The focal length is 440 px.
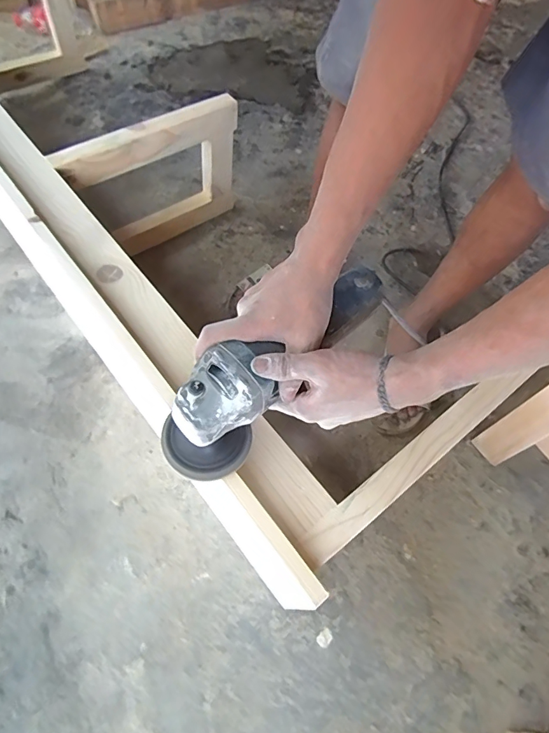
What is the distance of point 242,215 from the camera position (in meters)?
1.05

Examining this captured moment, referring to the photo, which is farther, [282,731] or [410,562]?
[410,562]

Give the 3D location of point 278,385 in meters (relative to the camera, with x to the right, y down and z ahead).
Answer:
(0.004, 0.018, 0.406)

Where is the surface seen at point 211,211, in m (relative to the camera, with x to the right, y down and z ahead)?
(-0.145, -0.355, 1.001)

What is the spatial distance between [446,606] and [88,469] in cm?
63.9

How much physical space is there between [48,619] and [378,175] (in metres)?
0.78

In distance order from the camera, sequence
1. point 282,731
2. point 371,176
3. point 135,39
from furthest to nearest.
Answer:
point 135,39 > point 282,731 > point 371,176

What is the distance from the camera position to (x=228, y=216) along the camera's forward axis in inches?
40.76

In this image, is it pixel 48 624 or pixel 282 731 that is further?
pixel 48 624

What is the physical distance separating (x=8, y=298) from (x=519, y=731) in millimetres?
1152

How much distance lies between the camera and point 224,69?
1.39m

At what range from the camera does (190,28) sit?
1.49 meters

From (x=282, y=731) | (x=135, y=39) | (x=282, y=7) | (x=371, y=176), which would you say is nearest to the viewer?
(x=371, y=176)

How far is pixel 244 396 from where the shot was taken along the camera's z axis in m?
0.38

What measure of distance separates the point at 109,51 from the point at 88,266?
1.19 metres

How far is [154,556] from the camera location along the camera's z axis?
2.244 feet

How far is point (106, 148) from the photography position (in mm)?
732

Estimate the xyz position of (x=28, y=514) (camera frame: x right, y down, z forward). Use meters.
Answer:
(-0.412, 0.248, 0.727)

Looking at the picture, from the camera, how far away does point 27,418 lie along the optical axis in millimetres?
791

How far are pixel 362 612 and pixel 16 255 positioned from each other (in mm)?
994

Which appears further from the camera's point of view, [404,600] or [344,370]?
[404,600]

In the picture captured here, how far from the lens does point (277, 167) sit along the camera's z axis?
3.769 ft

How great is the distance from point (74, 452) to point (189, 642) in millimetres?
365
